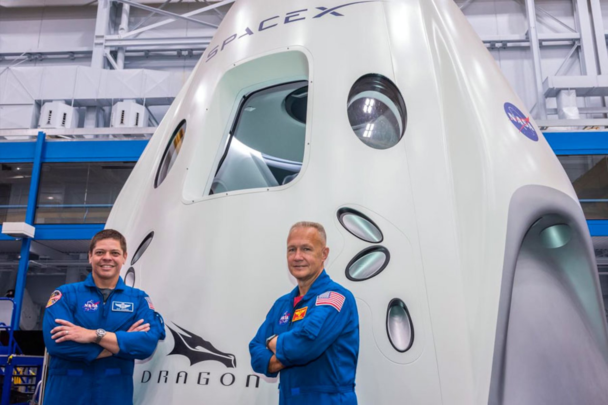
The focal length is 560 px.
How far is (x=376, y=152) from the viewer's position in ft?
10.5

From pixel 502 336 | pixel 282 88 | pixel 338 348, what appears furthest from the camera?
pixel 282 88

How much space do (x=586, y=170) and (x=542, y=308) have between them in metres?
11.3

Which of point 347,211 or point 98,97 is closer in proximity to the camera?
point 347,211

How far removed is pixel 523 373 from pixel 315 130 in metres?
1.74

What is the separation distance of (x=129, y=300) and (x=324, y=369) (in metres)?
1.11

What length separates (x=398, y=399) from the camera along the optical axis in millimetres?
2650

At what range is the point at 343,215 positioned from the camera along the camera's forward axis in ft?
10.0

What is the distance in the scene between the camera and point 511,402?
111 inches

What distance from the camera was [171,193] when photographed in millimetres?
3598

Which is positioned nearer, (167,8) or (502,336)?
(502,336)

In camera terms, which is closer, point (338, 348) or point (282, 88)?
point (338, 348)

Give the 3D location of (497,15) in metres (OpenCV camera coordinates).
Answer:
(5.72, -5.53, 16.69)

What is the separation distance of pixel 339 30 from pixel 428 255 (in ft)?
5.25

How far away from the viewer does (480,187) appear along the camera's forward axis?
3.19m

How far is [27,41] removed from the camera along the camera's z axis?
1817 centimetres

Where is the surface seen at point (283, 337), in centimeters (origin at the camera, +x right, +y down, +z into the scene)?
(-9, 56, 236)

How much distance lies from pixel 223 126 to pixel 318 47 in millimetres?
865

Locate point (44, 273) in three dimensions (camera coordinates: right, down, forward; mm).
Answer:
(-9506, 2617, 20688)

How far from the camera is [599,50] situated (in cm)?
1579

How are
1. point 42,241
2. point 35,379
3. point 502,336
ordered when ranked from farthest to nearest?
point 42,241, point 35,379, point 502,336

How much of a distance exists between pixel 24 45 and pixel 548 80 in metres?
15.8

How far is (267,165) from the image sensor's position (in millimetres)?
4113
